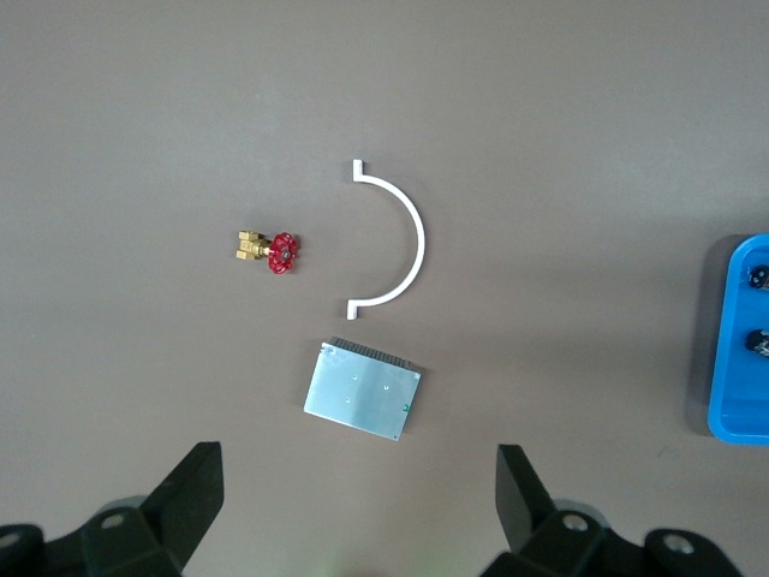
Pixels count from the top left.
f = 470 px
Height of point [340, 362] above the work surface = 3.6 cm.
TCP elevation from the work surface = 44.5 cm.
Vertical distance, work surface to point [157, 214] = 0.0 cm.
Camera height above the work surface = 59.5 cm.
